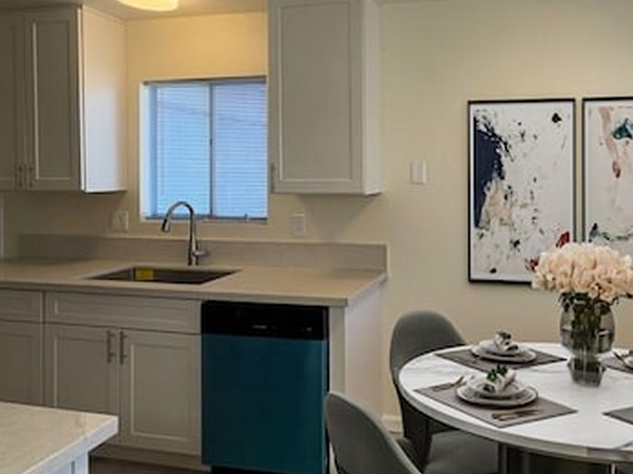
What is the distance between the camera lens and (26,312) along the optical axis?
3205 millimetres

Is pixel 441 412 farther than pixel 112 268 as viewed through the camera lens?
No

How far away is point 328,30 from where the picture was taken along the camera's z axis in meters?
3.02

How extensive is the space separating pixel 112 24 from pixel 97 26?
0.14 m

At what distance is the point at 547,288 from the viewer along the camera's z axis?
1730 mm

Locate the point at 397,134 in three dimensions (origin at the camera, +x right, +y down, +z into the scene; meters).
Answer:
(0.46, -0.57, 3.30)

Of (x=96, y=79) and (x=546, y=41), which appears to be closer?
(x=546, y=41)

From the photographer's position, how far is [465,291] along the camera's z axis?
3217 millimetres

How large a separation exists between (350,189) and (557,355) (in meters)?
1.38

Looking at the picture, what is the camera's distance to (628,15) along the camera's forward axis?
2.85 m

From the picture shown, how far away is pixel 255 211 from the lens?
3.64 meters

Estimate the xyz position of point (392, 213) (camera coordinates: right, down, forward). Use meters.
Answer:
(0.43, -0.14, 3.33)

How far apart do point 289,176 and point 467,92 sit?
1.05 meters

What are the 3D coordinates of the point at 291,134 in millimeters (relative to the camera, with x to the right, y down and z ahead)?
(-119, -535, 3140)

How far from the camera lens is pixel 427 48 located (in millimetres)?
3215

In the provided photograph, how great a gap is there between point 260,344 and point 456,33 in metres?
1.91

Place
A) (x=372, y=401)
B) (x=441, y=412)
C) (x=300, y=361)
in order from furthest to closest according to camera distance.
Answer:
(x=372, y=401), (x=300, y=361), (x=441, y=412)

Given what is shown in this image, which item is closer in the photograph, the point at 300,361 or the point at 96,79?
the point at 300,361

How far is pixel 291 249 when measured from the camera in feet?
11.5

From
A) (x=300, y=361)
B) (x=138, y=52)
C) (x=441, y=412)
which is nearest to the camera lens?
(x=441, y=412)

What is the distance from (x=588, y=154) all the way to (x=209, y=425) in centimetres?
227

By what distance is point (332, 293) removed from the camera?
2725 mm

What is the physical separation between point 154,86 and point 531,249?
2473mm
